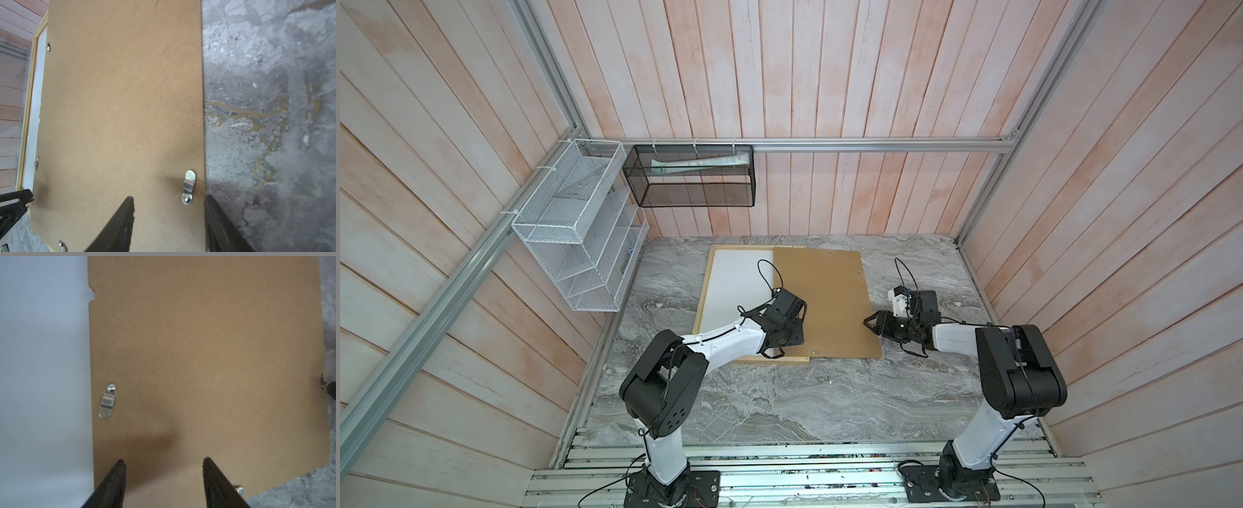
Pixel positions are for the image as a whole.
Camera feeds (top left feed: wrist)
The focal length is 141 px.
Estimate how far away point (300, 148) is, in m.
0.071
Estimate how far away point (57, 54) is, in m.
0.260
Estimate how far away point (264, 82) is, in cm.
8.3
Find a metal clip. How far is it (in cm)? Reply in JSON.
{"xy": [188, 187], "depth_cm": 10.3}
